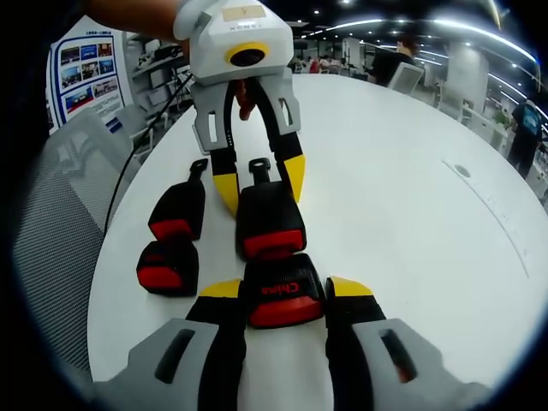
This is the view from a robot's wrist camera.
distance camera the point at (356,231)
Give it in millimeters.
About 152 mm from the camera.

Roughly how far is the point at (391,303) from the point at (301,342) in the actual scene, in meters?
Around 0.072 m.

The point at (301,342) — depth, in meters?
Depth: 0.092 m.

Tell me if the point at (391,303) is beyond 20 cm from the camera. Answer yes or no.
No

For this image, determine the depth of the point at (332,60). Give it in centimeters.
Looks like 411.3 cm.

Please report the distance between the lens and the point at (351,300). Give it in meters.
Close to 0.076 m.

